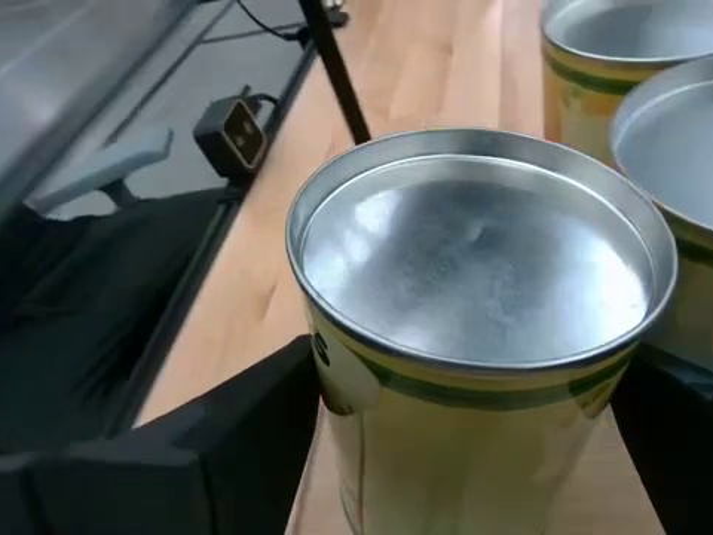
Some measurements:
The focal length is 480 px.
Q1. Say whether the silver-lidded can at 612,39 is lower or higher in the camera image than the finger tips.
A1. Higher

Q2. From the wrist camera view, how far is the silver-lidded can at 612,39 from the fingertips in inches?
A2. Roughly 4.5 inches

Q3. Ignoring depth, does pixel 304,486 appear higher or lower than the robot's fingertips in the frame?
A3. Lower

